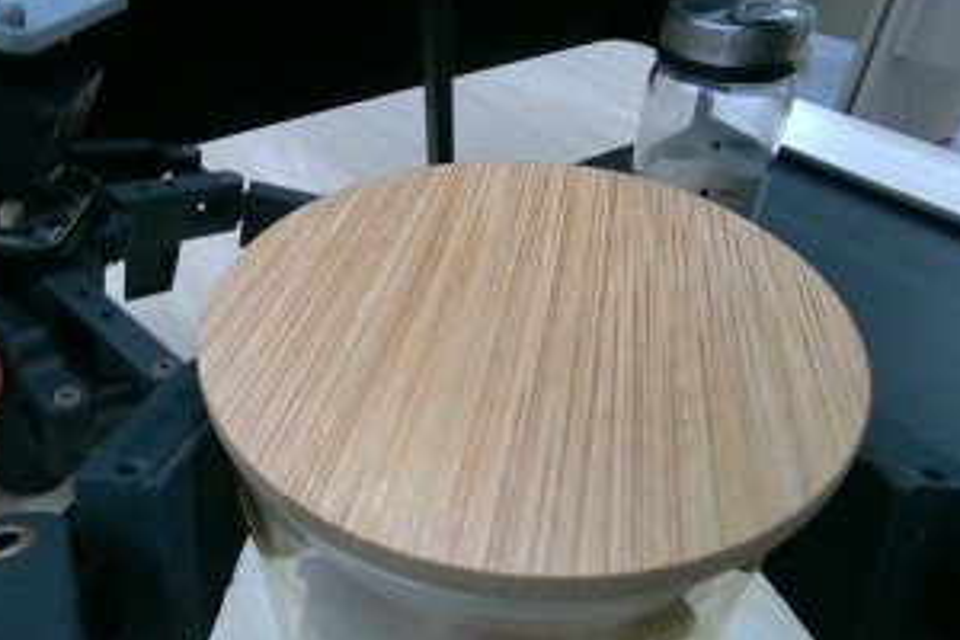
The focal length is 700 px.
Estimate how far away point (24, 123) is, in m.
0.171
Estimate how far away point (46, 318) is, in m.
0.179
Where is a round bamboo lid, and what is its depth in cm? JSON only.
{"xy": [536, 366], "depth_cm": 6.3}
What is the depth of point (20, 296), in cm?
18.3
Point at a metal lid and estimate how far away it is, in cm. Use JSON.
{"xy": [728, 30], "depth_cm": 25.4}
